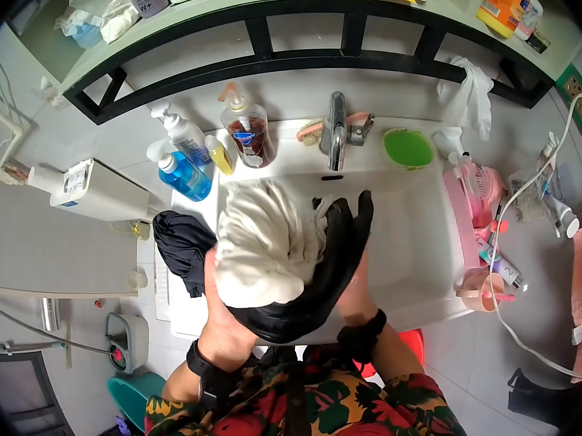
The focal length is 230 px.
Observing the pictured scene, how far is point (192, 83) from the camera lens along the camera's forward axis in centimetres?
22.2

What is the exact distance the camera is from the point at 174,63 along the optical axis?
1.128 ft

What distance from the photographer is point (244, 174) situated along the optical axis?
0.51 meters

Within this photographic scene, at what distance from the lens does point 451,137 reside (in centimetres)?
47.1

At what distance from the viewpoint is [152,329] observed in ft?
4.05

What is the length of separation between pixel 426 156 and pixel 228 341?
1.809ft

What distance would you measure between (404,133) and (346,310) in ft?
1.40

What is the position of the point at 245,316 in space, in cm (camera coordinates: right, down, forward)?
(-4.1, 8.8, 18.5)

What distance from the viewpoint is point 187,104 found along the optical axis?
0.40 metres

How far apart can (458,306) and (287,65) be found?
60.4cm

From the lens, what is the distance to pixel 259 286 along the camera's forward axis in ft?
0.49

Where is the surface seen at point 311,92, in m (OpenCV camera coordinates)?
(0.043, -0.266, 0.425)

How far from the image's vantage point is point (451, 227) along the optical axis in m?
0.44

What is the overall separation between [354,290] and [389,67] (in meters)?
0.33

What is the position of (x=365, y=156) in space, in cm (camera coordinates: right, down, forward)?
(17.2, -14.1, 48.7)

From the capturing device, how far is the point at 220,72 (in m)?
0.22

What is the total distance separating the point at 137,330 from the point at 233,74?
178.2cm

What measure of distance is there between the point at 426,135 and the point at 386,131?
0.12m
